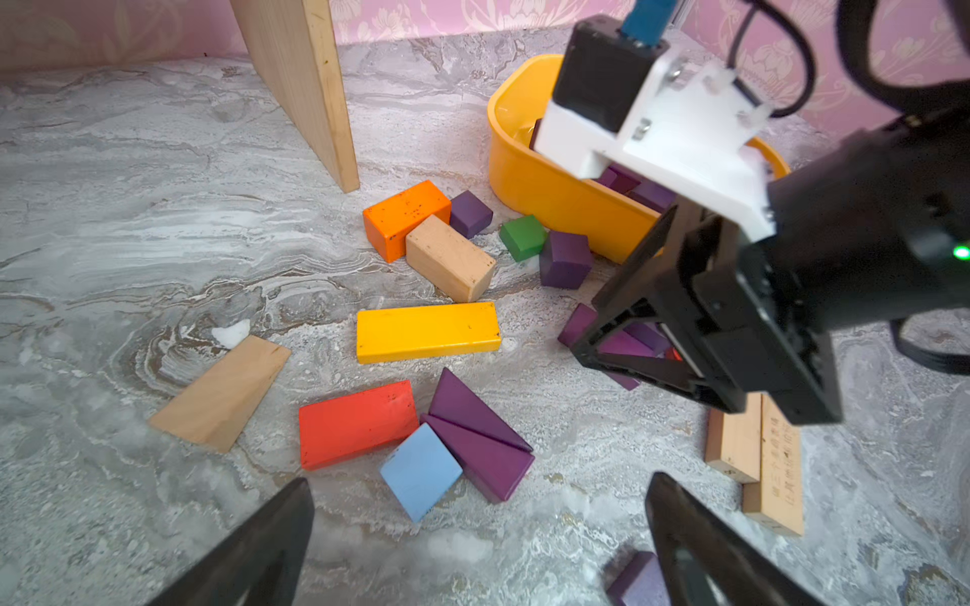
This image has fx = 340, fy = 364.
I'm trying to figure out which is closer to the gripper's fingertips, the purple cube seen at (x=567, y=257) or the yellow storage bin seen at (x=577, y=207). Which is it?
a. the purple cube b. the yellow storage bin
a

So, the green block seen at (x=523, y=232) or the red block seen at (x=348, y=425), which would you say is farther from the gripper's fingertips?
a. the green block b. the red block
a

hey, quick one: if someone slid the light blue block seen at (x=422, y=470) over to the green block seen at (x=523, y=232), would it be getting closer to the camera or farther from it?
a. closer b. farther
b

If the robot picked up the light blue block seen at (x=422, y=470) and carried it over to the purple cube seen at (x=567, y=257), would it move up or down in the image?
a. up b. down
a

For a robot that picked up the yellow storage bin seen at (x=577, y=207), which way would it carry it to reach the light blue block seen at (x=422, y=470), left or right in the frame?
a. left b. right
a

